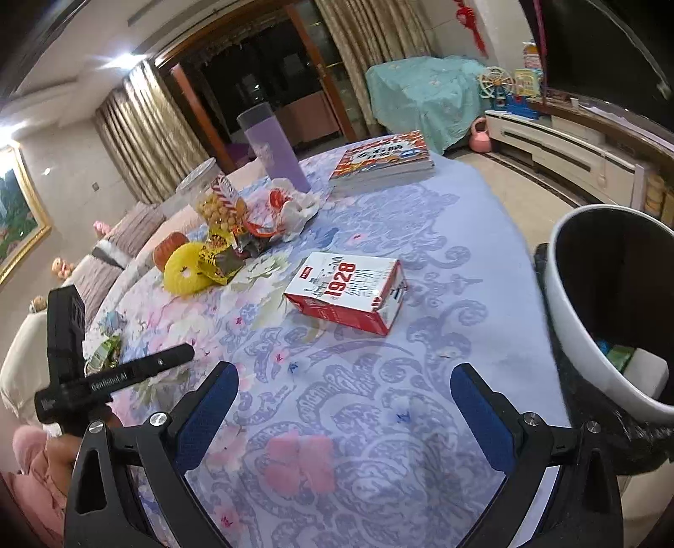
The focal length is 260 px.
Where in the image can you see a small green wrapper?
(103,350)

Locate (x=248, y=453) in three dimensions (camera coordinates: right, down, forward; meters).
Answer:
(-0.064, 0.112, 0.143)

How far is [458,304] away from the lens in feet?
0.537

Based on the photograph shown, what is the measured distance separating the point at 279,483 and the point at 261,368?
95 millimetres

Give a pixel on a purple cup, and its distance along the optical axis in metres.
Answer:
(274, 147), 0.380 metres

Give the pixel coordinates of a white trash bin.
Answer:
(589, 324)

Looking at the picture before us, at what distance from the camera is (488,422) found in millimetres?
70

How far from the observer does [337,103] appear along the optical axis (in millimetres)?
2076

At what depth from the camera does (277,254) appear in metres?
0.317

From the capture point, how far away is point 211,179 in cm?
41.0

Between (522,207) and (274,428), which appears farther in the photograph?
(522,207)

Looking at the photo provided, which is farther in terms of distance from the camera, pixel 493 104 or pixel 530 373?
pixel 493 104

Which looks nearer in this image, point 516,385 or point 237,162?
point 516,385

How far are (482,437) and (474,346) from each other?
7.6cm

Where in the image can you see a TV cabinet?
(568, 151)

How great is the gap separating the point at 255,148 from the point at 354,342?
380 mm

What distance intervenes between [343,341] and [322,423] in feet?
0.205

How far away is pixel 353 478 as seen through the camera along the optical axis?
114mm

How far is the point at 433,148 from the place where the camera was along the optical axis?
143.0 centimetres

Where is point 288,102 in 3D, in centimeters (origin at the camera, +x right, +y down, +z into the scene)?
(-69.8, -243.1, 268.7)

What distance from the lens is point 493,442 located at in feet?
0.211
